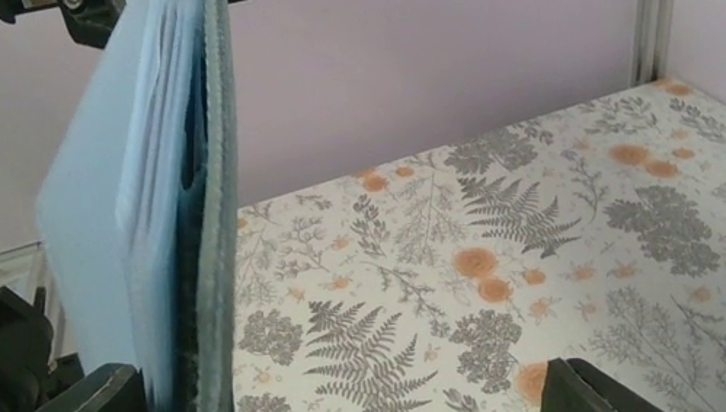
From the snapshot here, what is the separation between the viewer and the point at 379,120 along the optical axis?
77.7 centimetres

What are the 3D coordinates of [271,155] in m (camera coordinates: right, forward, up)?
(-0.113, 0.761, 0.063)

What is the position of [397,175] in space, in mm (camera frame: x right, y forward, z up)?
(40, 740, 37)

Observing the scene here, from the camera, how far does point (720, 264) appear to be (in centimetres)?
56.1

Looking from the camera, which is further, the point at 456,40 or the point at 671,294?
the point at 456,40

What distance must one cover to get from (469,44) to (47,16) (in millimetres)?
469

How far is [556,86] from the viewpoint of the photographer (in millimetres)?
826

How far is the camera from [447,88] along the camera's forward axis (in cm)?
77.8

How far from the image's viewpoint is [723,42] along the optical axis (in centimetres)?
72.2

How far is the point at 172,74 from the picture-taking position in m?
0.093

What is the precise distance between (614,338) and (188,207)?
19.43 inches

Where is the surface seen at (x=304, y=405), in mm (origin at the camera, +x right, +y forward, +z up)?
(-48, 512, -161)

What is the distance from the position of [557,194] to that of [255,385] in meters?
0.366

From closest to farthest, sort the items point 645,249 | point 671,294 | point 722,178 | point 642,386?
point 642,386
point 671,294
point 645,249
point 722,178

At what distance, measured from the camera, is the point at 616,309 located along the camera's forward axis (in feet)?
1.773

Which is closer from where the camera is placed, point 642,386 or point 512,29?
point 642,386

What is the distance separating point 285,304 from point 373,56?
0.309m

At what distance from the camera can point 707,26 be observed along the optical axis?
738 millimetres

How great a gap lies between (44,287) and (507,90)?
0.600 metres

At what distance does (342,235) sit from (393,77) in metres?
0.209

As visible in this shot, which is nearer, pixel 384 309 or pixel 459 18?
pixel 384 309

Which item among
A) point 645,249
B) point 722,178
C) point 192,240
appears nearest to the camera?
point 192,240

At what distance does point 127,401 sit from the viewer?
0.088 metres
